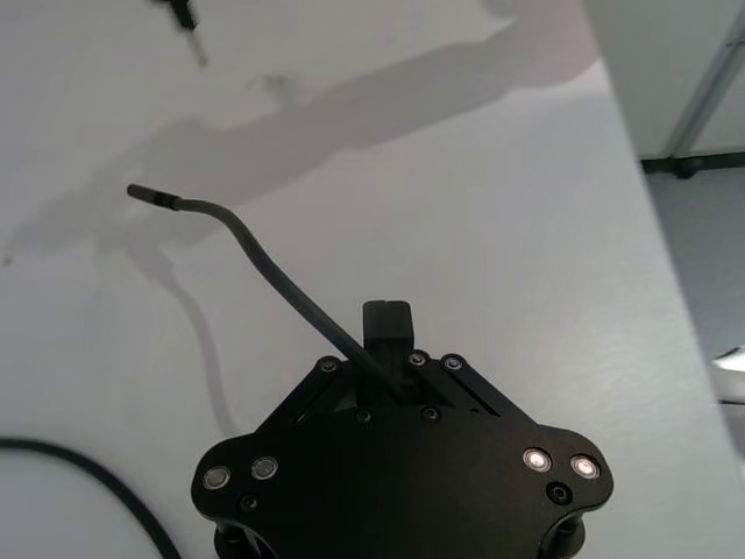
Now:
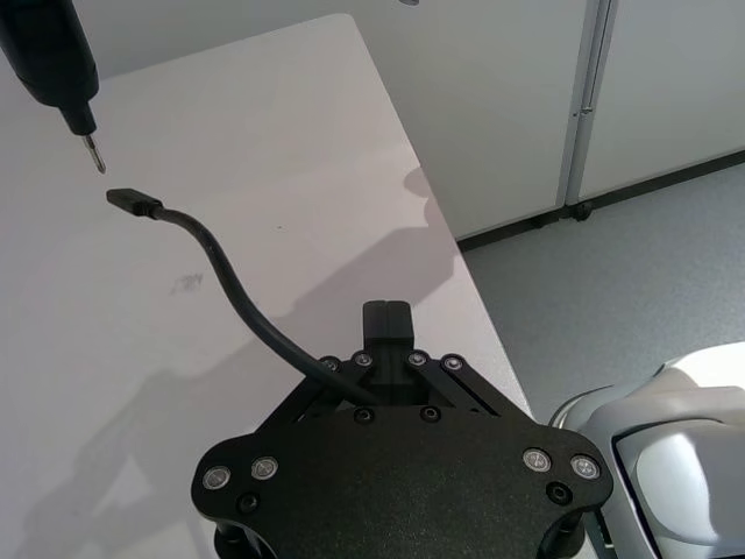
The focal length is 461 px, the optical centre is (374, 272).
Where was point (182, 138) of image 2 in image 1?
out of view
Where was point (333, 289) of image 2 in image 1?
[490, 90]
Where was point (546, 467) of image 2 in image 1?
on the gripper
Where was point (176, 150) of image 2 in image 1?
out of view
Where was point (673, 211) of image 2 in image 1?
out of view
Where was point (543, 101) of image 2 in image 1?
out of view
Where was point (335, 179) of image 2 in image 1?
out of view
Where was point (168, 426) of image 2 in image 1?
[271, 191]
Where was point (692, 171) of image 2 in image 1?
out of view
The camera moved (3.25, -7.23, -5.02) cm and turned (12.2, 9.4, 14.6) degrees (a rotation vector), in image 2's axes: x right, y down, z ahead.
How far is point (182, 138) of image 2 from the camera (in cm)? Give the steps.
Same point in image 1: out of view, so can't triangulate
Estimated depth: about 53.2 cm
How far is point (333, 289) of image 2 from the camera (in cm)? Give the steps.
Same point in image 1: (490, 90)
Lens distortion: small
Corrected for the turn = (490, 90) rotated by (-12.2, -9.4, -14.6) degrees = (375, 186)
Shift in y = 186 - 289 = -103 px
Pixels from centre = 186 - 272 = -86 px
Depth = (focal length * move down - pixels from centre * move ahead) / shift = (461 * (-7.23) - (-86) * (-5.02)) / (-103) = (-3333.03 - 431.72) / (-103) = -3764.75 / (-103) = 36.6 cm
